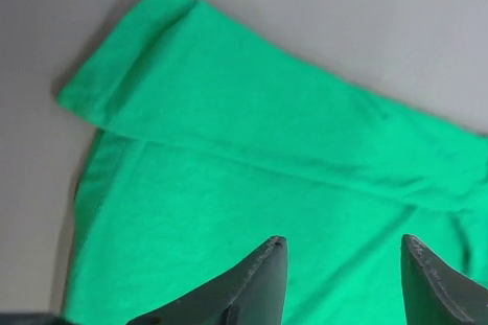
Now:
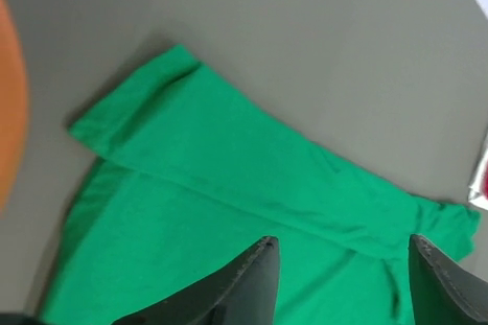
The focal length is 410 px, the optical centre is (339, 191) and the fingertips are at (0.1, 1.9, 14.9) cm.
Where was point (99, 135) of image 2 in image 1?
[90, 102]
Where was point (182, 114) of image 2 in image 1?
[184, 67]
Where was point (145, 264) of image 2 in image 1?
[173, 240]
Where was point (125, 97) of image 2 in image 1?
[114, 54]
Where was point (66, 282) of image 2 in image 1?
[86, 268]
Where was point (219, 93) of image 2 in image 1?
[227, 36]
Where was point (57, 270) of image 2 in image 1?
[75, 255]
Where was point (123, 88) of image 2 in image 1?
[110, 43]
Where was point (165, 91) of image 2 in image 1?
[159, 41]
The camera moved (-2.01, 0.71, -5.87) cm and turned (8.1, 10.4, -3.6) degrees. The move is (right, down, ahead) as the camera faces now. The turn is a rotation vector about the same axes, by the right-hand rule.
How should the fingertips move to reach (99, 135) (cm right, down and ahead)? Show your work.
Same point in image 1: (90, 102)
Lens distortion: small
Without the rotation = (90, 102) rotated by (-8.1, -10.4, 3.6) degrees = (-12, 134)
Shift in x = -12 - 99 = -111 px
Pixels from centre = -12 - 339 = -351 px
Depth = (focal length × move right - pixels from centre × move ahead) / shift = (410 × (-2.01) - (-351) × (-5.87)) / (-111) = (-824.1 - 2060.37) / (-111) = -2884.47 / (-111) = 26.0 cm
Right of the camera ≈ -15.5 cm
Down from the camera ≈ -3.6 cm
Offset = (right, down, depth) - fingertips = (-15.5, -3.6, 26.0) - (0.1, 1.9, 14.9) = (-15.6, -5.5, 11.1) cm
Is that point where the fingertips would close? no
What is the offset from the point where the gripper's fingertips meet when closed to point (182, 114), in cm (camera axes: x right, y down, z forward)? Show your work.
Same point in image 1: (184, 67)
Lens distortion: small
Without the rotation = (184, 67) rotated by (-8.1, -10.4, 3.6) degrees = (106, 108)
Shift in x = 106 - 182 = -76 px
Pixels from centre = 106 - 339 = -233 px
Depth = (focal length × move right - pixels from centre × move ahead) / shift = (410 × (-2.01) - (-233) × (-5.87)) / (-76) = (-824.1 - 1367.71) / (-76) = -2191.81 / (-76) = 28.8 cm
Right of the camera = (x - centre x) × depth / focal length = (182 - 339) × 28.8 / 410 = -11.0 cm
Down from the camera = (y - centre y) × depth / focal length = (114 - 191) × 28.8 / 410 = -5.4 cm
Offset = (right, down, depth) - fingertips = (-11.0, -5.4, 28.8) - (0.1, 1.9, 14.9) = (-11.1, -7.3, 13.9) cm
Is that point where the fingertips would close? no
